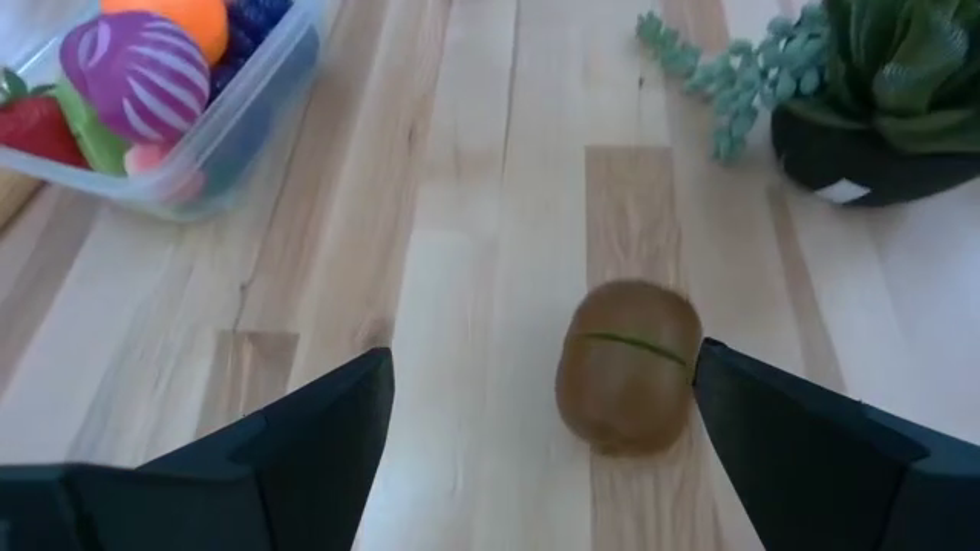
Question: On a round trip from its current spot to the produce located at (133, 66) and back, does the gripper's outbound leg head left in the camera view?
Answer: yes

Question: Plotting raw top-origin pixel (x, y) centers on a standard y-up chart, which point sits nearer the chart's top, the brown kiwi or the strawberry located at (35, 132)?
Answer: the brown kiwi

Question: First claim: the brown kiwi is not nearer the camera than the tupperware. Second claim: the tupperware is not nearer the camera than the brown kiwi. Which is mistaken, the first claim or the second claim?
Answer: the first claim

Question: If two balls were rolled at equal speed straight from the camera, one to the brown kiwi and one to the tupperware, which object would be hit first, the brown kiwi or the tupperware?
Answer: the brown kiwi

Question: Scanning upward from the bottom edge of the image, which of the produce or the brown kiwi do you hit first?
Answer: the brown kiwi

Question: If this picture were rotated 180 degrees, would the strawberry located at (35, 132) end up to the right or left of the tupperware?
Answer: right

